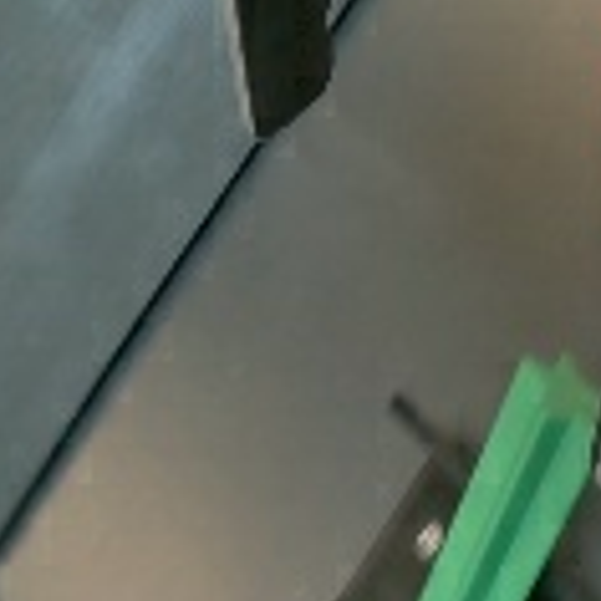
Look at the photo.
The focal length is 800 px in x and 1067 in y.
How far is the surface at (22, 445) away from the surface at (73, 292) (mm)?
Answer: 72 mm.
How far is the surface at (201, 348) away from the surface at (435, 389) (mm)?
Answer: 135 mm.
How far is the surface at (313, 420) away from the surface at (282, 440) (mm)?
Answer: 18 mm.
